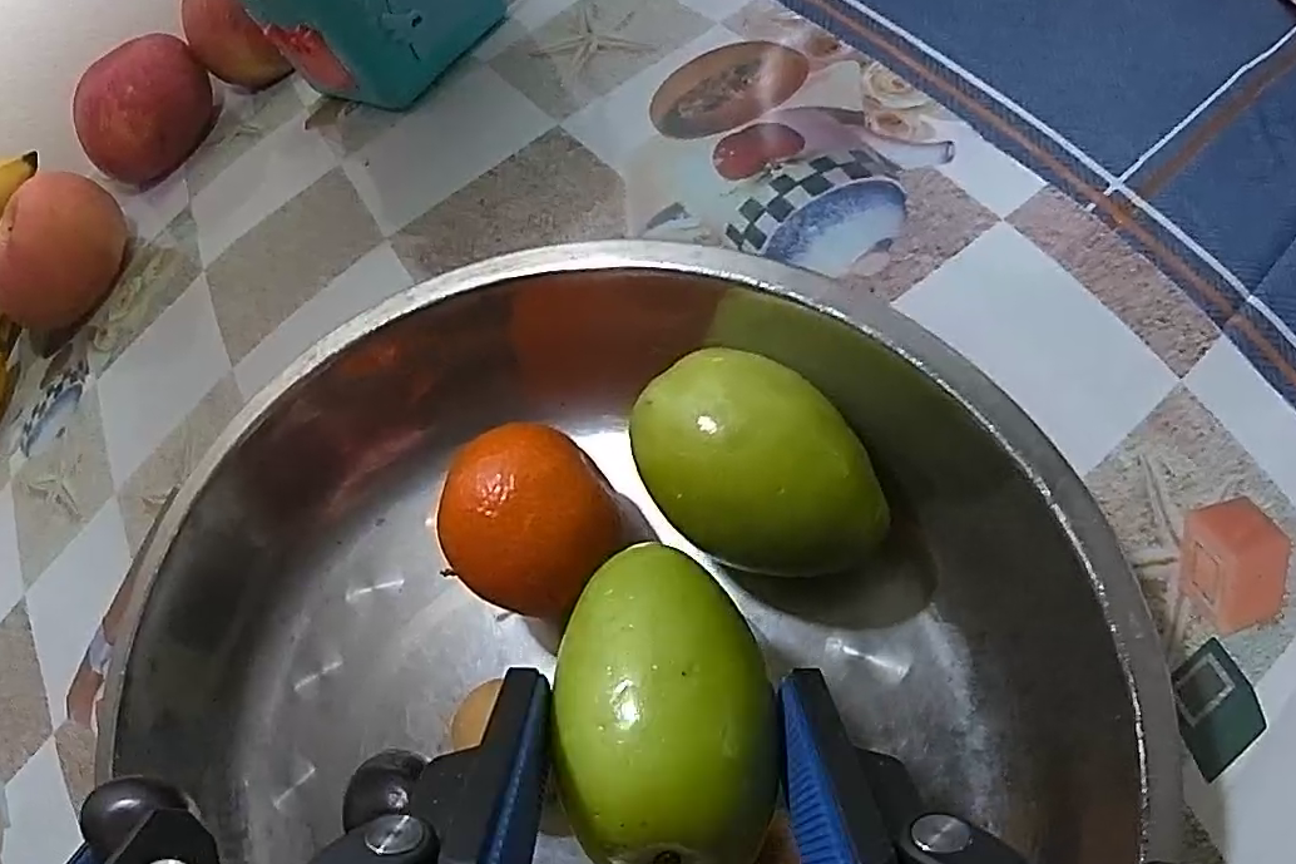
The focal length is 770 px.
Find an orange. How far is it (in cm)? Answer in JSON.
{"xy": [523, 511], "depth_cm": 14.3}
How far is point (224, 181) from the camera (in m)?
0.275
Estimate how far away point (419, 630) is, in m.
0.178
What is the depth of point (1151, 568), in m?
0.139
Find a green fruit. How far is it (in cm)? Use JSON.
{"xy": [662, 692], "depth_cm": 10.7}
